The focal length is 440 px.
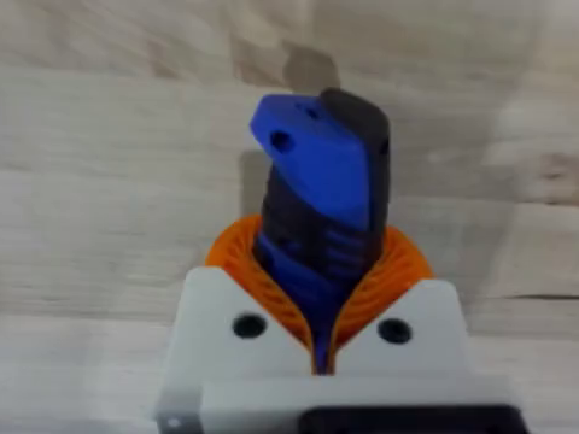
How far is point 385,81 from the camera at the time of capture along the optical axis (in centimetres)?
19.1

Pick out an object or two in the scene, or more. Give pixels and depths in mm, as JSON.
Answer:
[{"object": "screwdriver", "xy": [320, 198], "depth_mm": 143}]

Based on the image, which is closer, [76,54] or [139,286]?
[76,54]

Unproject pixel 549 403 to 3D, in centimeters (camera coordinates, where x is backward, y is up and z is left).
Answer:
(-30.4, -13.1, -18.2)

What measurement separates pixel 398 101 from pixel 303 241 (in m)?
0.088

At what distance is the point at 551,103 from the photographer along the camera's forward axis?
0.643ft

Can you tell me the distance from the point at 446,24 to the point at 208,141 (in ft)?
0.377

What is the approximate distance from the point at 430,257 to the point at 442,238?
0.014 m

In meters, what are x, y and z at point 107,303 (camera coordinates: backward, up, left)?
(-0.256, -0.049, 0.103)

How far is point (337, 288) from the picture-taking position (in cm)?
15.4

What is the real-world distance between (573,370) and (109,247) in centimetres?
30.2

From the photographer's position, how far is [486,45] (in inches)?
7.19

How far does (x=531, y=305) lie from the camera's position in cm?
26.0

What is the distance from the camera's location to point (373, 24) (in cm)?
17.8

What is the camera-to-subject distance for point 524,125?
20.2 centimetres

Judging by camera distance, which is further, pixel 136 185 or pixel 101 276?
pixel 101 276

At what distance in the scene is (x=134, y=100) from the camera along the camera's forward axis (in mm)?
196

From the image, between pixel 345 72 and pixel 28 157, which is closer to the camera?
pixel 345 72
